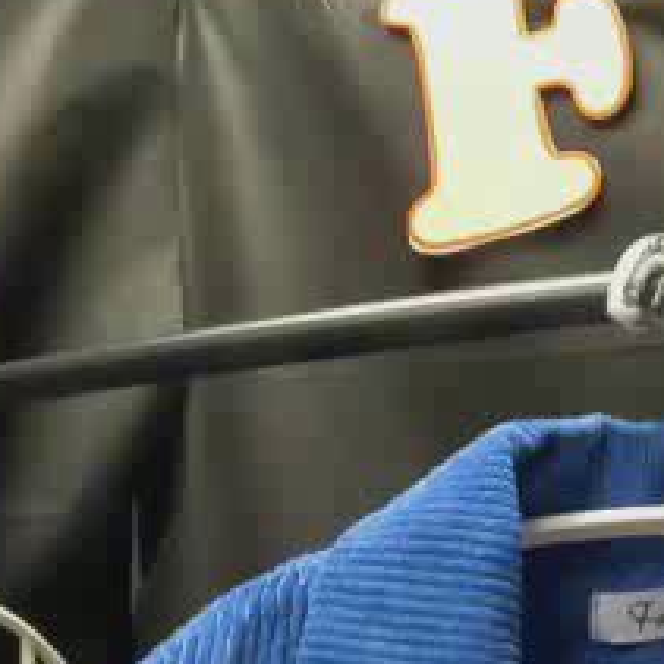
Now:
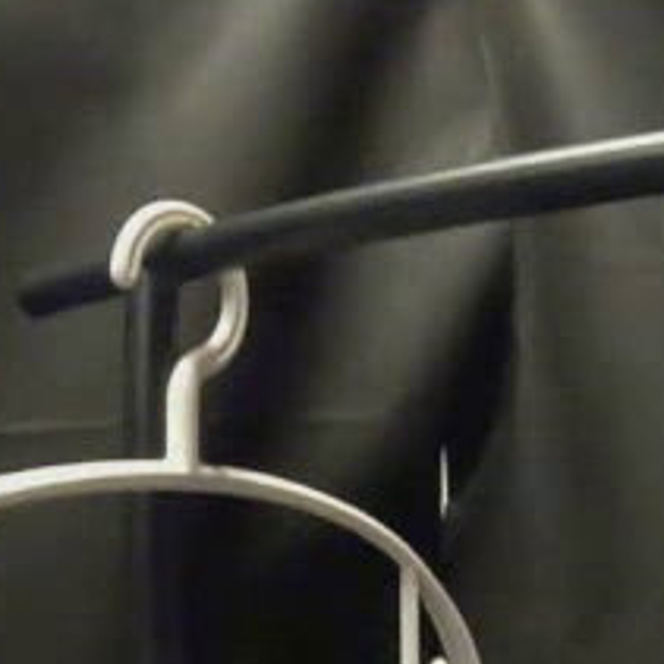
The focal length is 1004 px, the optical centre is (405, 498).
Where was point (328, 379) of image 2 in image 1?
[24, 478]
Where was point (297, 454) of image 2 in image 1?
out of view
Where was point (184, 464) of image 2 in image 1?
out of view
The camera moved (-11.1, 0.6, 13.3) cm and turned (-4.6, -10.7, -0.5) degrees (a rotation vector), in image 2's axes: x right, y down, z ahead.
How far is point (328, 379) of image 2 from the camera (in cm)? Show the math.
In image 1: (24, 478)
Lens distortion: too large to triangulate
Depth ≈ 62.9 cm
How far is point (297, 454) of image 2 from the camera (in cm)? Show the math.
In image 1: out of view, so can't triangulate
Depth ≈ 60.9 cm
